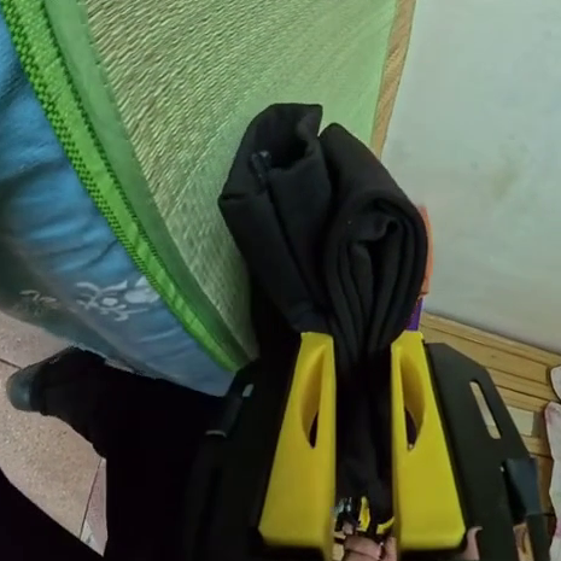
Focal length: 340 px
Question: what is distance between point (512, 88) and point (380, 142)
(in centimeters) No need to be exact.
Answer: approx. 42 cm

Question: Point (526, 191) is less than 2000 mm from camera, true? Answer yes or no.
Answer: yes

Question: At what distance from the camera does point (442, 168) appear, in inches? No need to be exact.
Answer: approx. 42 in

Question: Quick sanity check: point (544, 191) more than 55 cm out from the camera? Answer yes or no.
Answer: yes

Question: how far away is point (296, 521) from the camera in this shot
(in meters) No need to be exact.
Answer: approx. 0.06 m

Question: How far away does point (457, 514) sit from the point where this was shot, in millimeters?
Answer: approx. 51 mm

